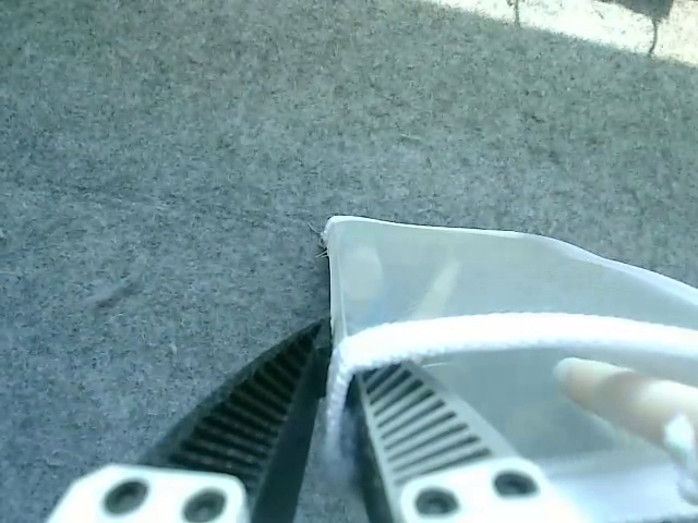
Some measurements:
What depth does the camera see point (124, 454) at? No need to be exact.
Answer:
278 millimetres
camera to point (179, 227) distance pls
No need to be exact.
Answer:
293 millimetres
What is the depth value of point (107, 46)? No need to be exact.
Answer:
303 millimetres
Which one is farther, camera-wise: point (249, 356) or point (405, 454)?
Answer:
point (249, 356)
